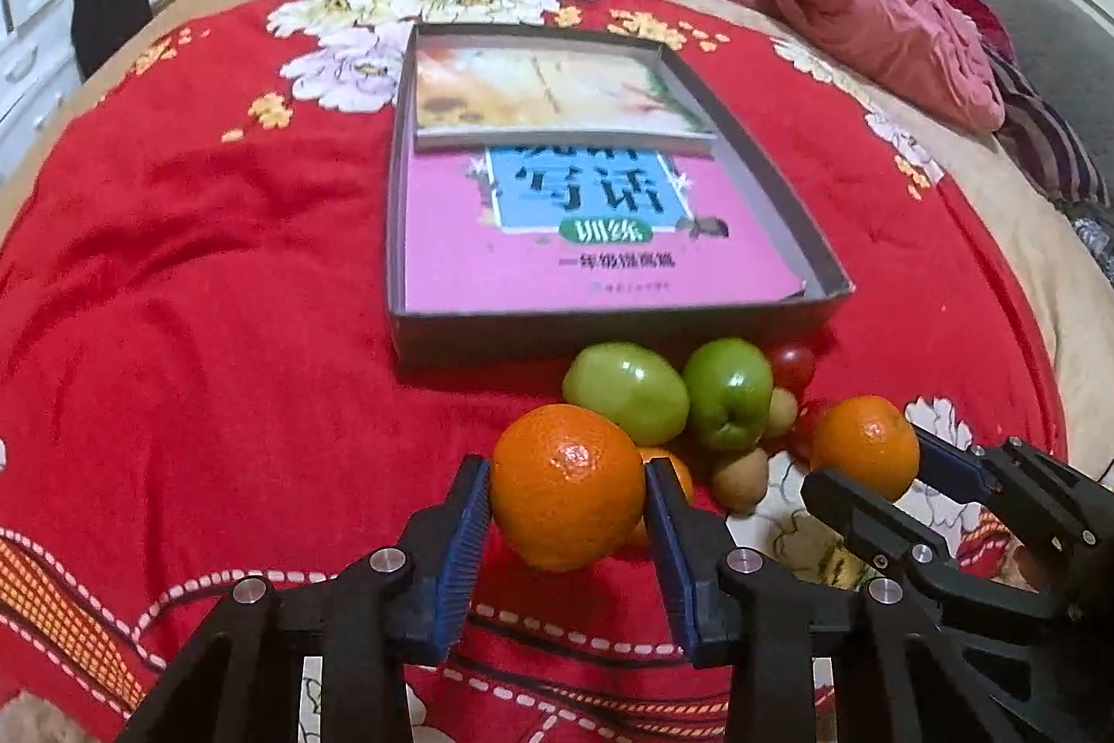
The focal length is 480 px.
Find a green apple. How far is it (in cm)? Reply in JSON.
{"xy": [626, 383], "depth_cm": 17.7}
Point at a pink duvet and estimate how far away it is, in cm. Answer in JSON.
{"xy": [836, 10], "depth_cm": 50.7}
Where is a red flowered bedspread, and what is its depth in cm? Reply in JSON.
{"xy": [192, 401], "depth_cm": 15.4}
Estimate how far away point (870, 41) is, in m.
0.517
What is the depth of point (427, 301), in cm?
20.3
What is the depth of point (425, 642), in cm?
6.4
